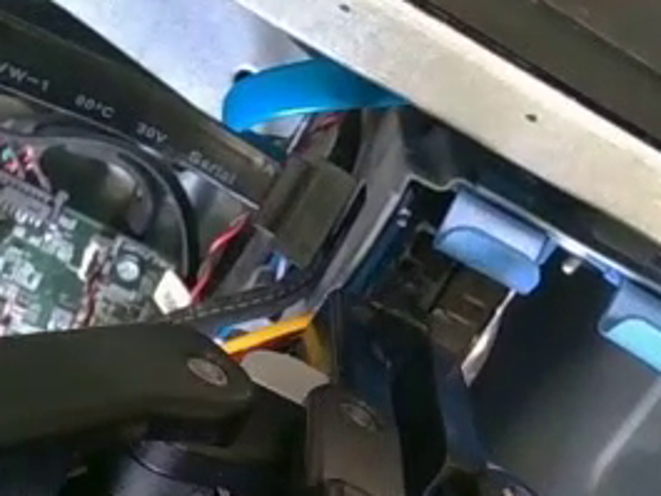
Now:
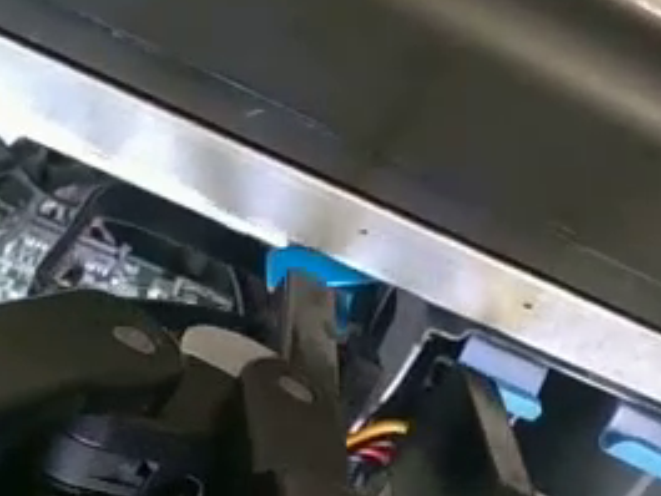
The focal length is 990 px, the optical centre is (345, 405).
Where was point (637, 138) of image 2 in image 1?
out of view
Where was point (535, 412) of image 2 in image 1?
[531, 282]
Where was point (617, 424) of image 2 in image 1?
[619, 308]
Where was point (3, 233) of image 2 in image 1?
out of view
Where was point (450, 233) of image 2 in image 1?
[444, 18]
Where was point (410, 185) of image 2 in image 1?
out of view
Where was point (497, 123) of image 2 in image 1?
out of view
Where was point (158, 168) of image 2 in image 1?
out of view
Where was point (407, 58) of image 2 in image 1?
out of view
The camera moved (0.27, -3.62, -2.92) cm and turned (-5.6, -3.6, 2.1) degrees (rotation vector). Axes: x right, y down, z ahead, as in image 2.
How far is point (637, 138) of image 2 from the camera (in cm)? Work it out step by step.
In image 1: out of view, so can't triangulate
Depth ≈ 14.0 cm
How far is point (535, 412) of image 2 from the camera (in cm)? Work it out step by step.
In image 1: (531, 282)
Lens distortion: small
Without the rotation = (531, 282) rotated by (5.6, 3.6, -2.1) degrees = (594, 172)
Parallax in y = 172 - 412 = -240 px
Pixels from centre = 172 - 405 = -233 px
Depth = (focal length * move down - pixels from centre * move ahead) / parallax = (990 * (-3.62) - (-233) * (-2.92)) / (-240) = (-3583.8 - 680.36) / (-240) = -4264.16 / (-240) = 17.8 cm
